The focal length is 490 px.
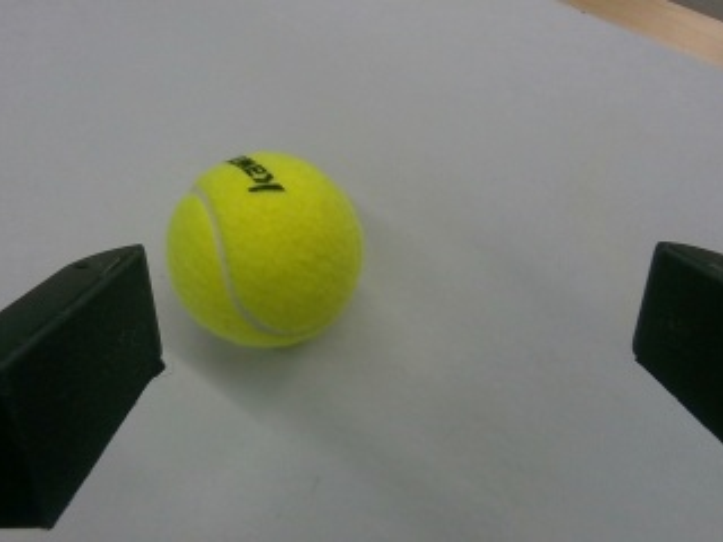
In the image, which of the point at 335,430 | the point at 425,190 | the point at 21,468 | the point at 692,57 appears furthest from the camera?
the point at 692,57

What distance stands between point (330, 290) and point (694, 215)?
0.646ft

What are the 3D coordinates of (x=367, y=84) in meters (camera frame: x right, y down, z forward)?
(0.003, -0.104, 0.273)

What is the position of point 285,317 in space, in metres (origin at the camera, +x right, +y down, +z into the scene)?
(-0.023, 0.014, 0.151)

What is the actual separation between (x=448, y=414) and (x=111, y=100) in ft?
0.74

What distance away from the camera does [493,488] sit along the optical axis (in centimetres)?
16.9

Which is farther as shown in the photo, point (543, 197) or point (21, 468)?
point (543, 197)

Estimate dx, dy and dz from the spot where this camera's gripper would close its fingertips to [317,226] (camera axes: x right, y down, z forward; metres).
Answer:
(-0.022, -0.020, 0.035)

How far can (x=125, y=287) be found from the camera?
3.08 inches

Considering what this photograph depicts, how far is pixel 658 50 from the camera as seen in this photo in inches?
12.27

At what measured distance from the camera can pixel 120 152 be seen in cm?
23.4

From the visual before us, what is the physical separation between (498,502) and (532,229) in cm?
12.1

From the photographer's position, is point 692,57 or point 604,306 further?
point 692,57

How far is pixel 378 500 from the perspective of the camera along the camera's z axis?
0.539ft

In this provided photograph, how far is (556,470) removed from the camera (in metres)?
0.17

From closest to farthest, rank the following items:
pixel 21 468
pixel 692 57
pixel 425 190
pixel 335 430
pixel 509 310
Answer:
pixel 21 468 < pixel 335 430 < pixel 509 310 < pixel 425 190 < pixel 692 57

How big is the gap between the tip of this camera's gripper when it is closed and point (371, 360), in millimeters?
82

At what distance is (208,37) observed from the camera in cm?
28.4

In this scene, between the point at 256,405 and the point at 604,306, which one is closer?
the point at 256,405

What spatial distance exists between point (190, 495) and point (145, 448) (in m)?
0.02

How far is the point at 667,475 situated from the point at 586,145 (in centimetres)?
16.5

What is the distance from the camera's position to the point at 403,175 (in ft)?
0.79

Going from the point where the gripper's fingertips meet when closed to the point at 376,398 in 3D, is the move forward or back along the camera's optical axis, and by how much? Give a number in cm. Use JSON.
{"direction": "forward", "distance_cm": 7.0}

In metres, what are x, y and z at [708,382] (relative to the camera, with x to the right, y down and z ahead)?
(0.054, 0.017, 0.076)

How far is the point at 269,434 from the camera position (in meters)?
0.17

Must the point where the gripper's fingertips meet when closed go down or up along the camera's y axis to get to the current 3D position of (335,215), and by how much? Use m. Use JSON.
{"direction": "up", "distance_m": 0.024}

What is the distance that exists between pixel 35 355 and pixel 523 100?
0.28 m
